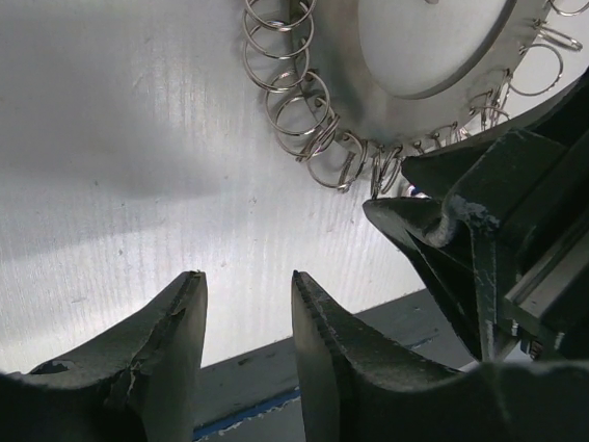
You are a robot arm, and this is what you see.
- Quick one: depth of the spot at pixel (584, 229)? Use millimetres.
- I'd say 88 millimetres.
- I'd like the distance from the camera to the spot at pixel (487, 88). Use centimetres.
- Somewhere near 22.7 centimetres.
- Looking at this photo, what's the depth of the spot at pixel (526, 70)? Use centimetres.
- Close to 24.3 centimetres.
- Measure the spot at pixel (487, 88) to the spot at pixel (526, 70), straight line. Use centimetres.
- It's about 3.3 centimetres.
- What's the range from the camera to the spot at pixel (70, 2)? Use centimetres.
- The camera is 11.7 centimetres from the spot at pixel (70, 2).
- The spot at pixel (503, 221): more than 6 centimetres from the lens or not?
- Yes
